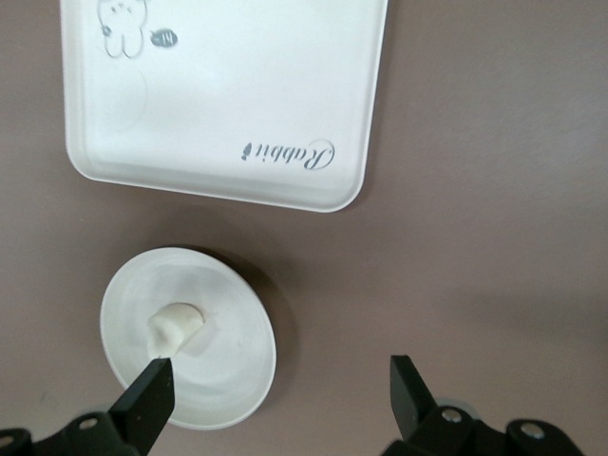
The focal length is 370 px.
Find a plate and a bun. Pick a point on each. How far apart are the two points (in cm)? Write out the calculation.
Plate: at (228, 380), depth ≈ 39.1 cm
Bun: at (177, 328), depth ≈ 36.9 cm
Offset across the image ≈ 7.8 cm
Depth offset = 39.1 − 36.9 = 2.2 cm
Distance = √(offset across the image² + depth offset²) = √(7.8² + 2.2²) = 8.1 cm
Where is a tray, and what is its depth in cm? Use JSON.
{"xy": [228, 94], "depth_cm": 33.7}
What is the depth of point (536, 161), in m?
0.292
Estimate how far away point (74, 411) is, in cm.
46.7
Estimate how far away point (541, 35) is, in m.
0.275
